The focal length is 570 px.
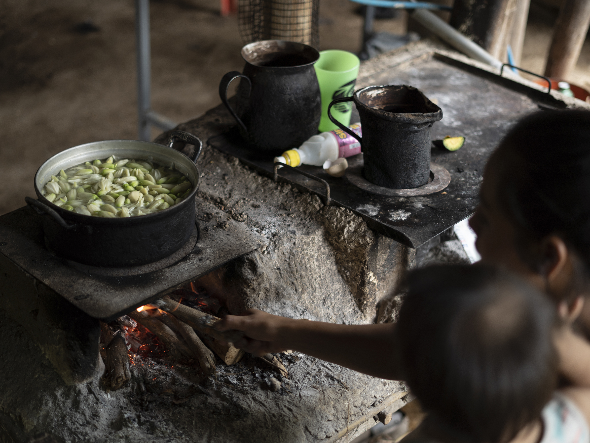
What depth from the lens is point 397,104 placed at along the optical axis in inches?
78.6

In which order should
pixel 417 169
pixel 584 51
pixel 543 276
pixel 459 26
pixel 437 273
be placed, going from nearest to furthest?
1. pixel 437 273
2. pixel 543 276
3. pixel 417 169
4. pixel 459 26
5. pixel 584 51

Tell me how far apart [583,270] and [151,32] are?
19.9 ft

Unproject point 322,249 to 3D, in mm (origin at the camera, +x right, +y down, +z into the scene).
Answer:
(92, 94, 1911)

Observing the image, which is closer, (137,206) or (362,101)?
(137,206)

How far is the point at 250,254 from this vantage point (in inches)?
69.1

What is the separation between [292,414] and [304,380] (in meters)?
0.14

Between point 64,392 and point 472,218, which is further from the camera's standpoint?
point 64,392

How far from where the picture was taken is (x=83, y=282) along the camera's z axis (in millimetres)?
1522

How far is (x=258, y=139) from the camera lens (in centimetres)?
213

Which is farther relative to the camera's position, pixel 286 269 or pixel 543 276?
pixel 286 269

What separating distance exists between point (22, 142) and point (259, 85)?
307 centimetres

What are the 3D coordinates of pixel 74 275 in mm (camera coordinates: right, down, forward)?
(-596, 145, 1542)

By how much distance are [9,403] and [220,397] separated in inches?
23.4

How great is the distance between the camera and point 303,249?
187cm

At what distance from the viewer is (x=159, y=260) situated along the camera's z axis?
5.31 ft

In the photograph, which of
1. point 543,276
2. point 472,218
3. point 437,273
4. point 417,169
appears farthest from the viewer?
point 417,169

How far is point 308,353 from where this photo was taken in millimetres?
1462

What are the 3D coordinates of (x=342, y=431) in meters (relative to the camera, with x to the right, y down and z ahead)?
(0.14, 0.63, 1.71)

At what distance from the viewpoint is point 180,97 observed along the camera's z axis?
5.11 meters

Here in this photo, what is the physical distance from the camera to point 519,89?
106 inches

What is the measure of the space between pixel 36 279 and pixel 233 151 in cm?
93

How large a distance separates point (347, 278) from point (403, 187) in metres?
0.37
